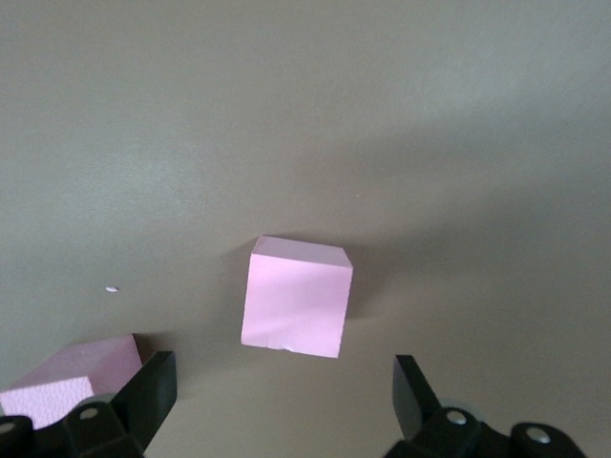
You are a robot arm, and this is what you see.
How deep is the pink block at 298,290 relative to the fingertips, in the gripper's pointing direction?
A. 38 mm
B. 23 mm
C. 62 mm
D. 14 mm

C

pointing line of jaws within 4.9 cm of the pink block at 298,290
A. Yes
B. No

A

